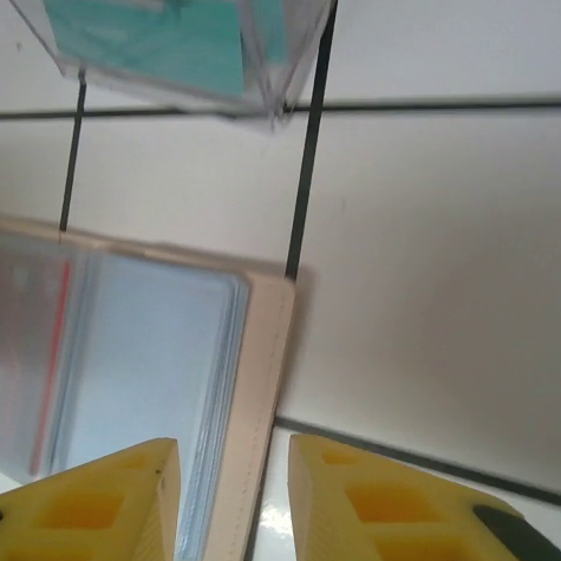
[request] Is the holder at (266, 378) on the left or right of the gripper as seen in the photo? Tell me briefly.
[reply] Right for the holder at (266, 378).
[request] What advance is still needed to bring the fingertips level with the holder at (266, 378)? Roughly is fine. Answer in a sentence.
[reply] It's 5cm.
